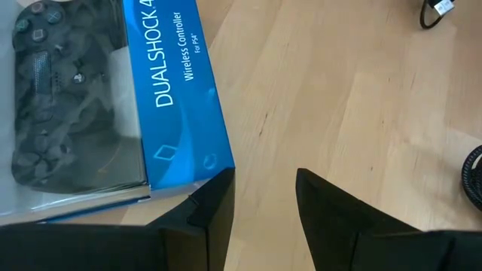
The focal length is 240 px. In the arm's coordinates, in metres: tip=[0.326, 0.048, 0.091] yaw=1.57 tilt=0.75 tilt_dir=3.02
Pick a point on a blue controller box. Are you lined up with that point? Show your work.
Blue controller box: at (114, 141)
Where the gripper would land, going straight down: (242, 206)
Gap right in the picture: about -0.089 m
Gap up in the picture: about 0.034 m
Picture right, in the arm's axes = (cos(yaw), sin(yaw)) = (cos(1.57), sin(1.57)) = (0.001, 1.000)
Picture up, in the arm's axes = (-sin(yaw), cos(yaw)) = (-1.000, 0.001)
Move = gap right * picture right + gap up * picture up = -0.089 * (0.001, 1.000) + 0.034 * (-1.000, 0.001) = (-0.034, -0.089) m
New position = tip + move = (0.326, 0.048) + (-0.034, -0.089) = (0.292, -0.041) m
Distance to move = sqrt((-0.034)^2 + (-0.089)^2) = 0.095 m
Lined up (within 0.02 m)? 0.095 >= 0.02, so no
